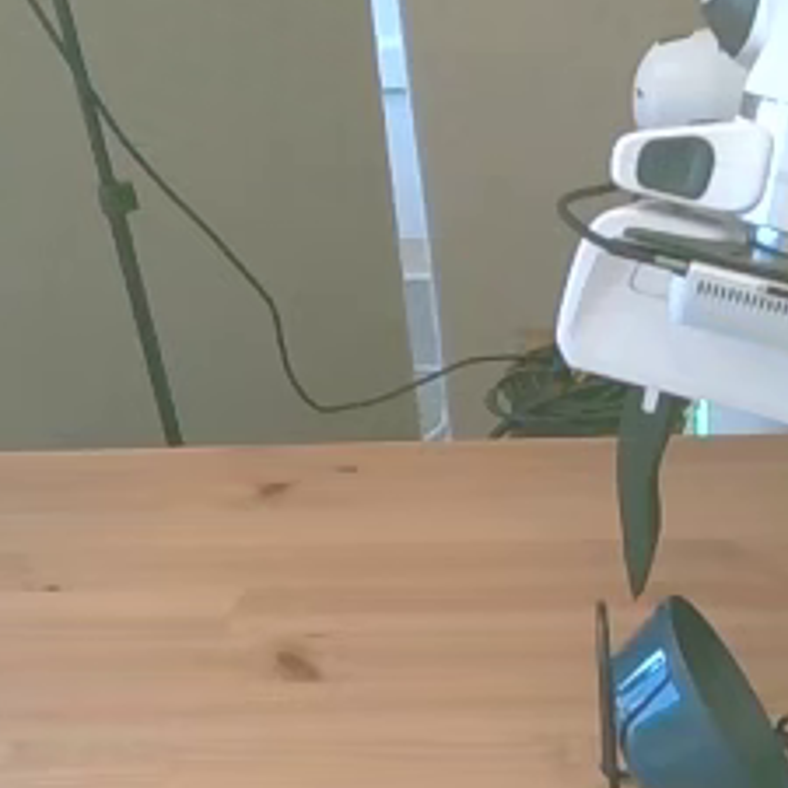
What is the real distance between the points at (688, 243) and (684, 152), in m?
0.037
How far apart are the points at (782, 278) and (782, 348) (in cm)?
3.2
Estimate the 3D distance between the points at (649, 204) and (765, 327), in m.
0.068
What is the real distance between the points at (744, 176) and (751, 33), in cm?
7.4
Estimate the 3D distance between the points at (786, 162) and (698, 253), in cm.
5.8
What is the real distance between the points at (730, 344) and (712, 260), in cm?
3.5
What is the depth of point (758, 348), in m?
0.565
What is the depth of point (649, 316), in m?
0.575
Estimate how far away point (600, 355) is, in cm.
58.7
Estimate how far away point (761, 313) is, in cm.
56.3
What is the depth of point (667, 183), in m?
0.542
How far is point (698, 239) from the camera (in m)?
0.548
